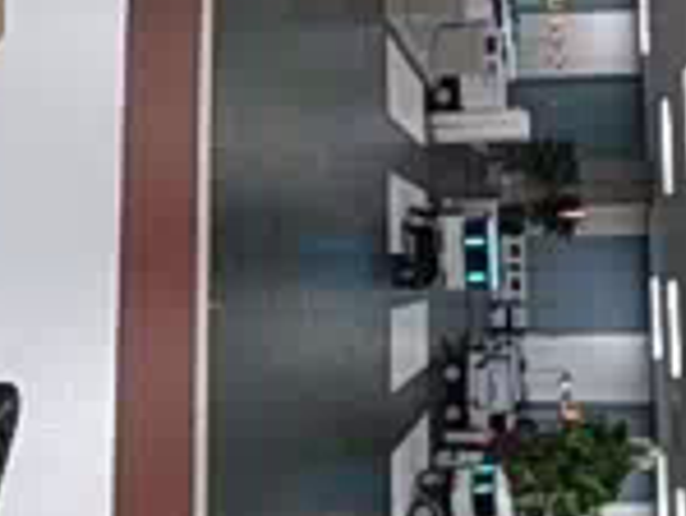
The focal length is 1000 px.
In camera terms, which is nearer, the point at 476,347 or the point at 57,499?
the point at 57,499

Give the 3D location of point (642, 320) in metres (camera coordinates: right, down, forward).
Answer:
(3.398, 0.692, 11.290)

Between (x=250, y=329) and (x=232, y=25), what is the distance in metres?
1.116

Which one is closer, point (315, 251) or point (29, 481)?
point (29, 481)

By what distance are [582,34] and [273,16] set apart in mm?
8237

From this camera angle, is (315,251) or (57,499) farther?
(315,251)

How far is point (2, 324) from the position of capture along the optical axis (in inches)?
19.73

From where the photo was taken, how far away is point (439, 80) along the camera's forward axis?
9053 mm

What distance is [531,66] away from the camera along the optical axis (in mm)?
11862

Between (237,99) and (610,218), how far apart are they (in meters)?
8.512

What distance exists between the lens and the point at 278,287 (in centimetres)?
415.0

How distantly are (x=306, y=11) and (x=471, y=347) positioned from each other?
6681 millimetres

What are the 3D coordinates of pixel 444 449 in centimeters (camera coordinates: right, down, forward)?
(92.1, 168.3, 915.9)

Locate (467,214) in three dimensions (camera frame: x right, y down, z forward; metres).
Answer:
(0.906, -0.327, 7.220)

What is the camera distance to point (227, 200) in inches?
137.33

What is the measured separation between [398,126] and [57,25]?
672.9 cm

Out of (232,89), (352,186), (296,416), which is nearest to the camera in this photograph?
(232,89)

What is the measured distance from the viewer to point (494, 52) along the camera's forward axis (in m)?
9.021

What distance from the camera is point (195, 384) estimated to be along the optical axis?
124.27 inches

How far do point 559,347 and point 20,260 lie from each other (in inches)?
445.31

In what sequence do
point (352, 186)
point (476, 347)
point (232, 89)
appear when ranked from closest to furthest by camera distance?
point (232, 89), point (352, 186), point (476, 347)

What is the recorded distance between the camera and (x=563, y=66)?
1171.1 centimetres

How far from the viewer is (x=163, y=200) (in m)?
2.960
